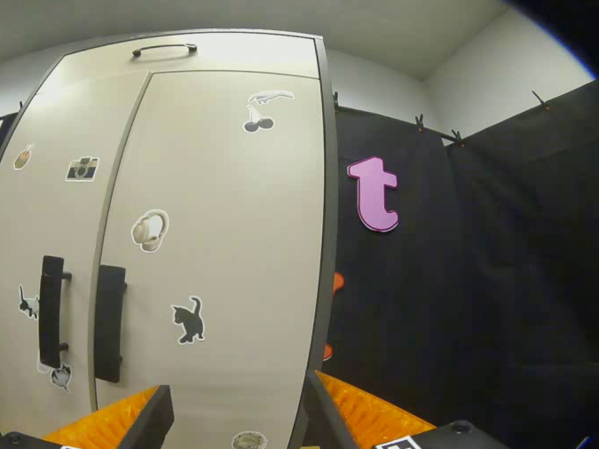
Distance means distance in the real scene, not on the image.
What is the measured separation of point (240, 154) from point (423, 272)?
2.700ft

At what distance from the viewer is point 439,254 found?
3.125ft

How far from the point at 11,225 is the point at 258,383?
0.409m

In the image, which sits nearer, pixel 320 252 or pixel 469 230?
pixel 320 252

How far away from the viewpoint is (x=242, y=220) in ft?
1.045

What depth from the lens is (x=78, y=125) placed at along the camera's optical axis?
0.293m

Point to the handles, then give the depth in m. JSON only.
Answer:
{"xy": [108, 320], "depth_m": 0.216}

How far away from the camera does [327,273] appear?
1.074 feet

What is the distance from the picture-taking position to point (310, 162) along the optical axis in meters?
0.363

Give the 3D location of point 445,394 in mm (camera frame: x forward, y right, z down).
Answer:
(823, 644, 702)

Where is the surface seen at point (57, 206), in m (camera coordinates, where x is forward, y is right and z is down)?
(0.255, -0.292, -0.039)

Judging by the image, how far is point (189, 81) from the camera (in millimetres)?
362

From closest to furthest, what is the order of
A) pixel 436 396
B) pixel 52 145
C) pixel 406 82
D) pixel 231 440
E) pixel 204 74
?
pixel 231 440 < pixel 52 145 < pixel 204 74 < pixel 436 396 < pixel 406 82

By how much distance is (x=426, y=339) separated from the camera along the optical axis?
86.3 centimetres

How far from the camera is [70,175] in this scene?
0.270m

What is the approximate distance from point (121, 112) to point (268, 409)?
49.0 cm

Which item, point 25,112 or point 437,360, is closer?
point 25,112

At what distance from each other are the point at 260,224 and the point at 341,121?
2.886ft
